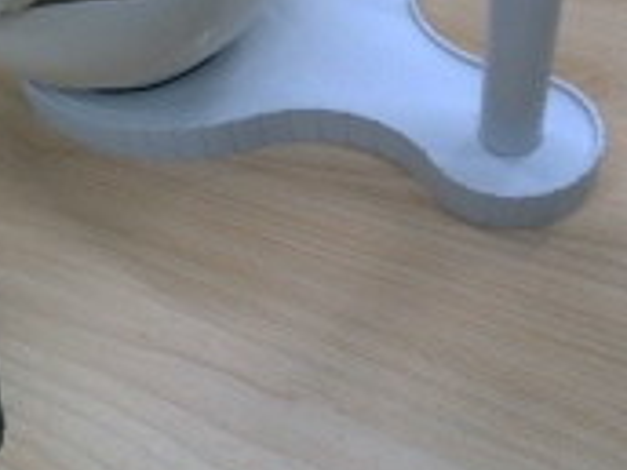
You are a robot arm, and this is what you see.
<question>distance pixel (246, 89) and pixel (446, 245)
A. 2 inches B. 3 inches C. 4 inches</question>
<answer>C. 4 inches</answer>
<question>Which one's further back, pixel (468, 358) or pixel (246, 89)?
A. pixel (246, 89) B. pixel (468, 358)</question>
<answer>A. pixel (246, 89)</answer>
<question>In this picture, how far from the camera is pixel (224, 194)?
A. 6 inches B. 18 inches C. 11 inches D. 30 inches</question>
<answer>C. 11 inches</answer>
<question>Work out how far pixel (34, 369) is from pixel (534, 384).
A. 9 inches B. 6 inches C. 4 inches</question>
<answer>B. 6 inches</answer>
